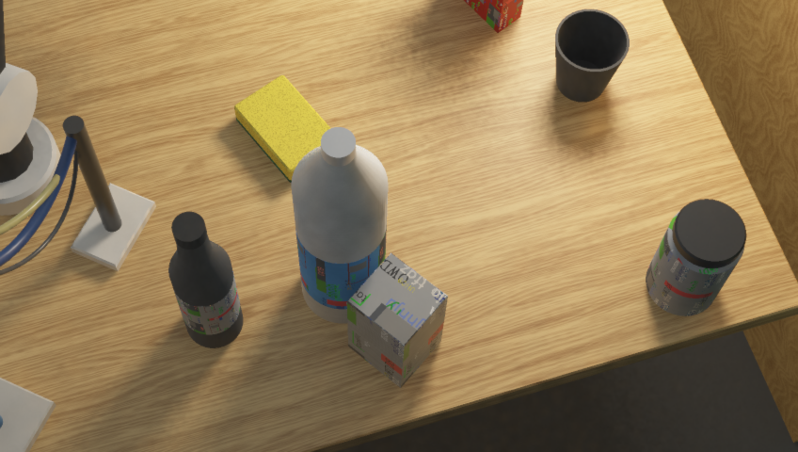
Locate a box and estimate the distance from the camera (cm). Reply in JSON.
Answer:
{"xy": [395, 319], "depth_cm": 124.2}

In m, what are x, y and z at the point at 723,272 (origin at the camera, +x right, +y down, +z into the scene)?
(0.319, 0.046, 1.283)

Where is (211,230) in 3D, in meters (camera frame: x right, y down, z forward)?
(-0.204, 0.005, 1.417)

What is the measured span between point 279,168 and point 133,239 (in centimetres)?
17.8

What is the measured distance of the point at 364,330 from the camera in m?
1.28

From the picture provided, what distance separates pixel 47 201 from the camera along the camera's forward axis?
3.991 feet

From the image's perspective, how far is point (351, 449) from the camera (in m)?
2.03

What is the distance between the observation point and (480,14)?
1542 millimetres

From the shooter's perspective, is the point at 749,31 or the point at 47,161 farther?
the point at 749,31

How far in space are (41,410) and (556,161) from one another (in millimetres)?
614

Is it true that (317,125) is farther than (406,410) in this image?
Yes

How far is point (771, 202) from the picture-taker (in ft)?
6.26

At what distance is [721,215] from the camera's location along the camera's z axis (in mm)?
1287

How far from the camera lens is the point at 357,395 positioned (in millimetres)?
1340

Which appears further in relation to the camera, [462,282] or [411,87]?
[411,87]

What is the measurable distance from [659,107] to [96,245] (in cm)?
65.0

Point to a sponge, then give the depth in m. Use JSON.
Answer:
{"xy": [281, 123], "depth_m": 1.442}

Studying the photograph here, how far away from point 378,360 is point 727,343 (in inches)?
38.58

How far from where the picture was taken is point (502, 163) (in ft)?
4.79
